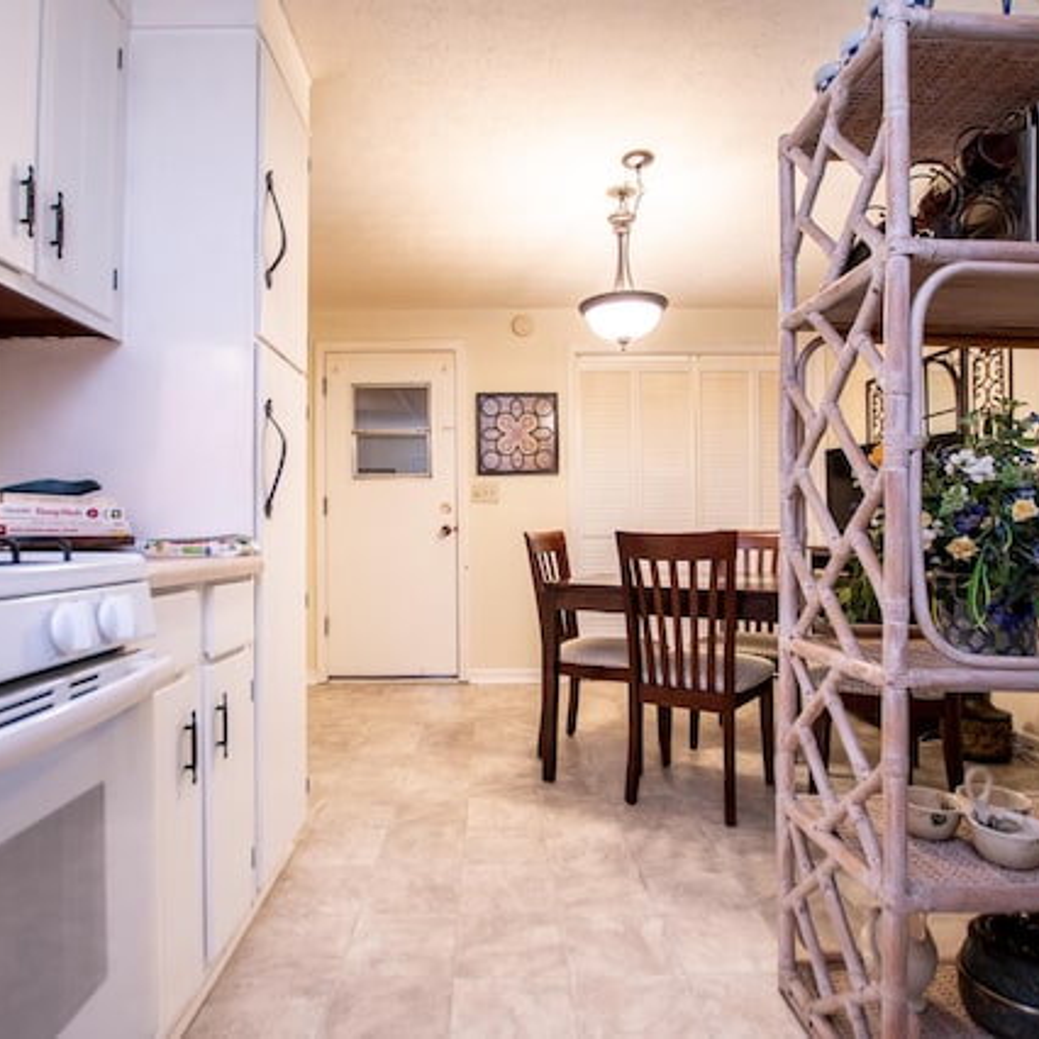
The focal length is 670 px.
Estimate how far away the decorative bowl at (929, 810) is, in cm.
119.8
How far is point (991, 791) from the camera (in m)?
1.25
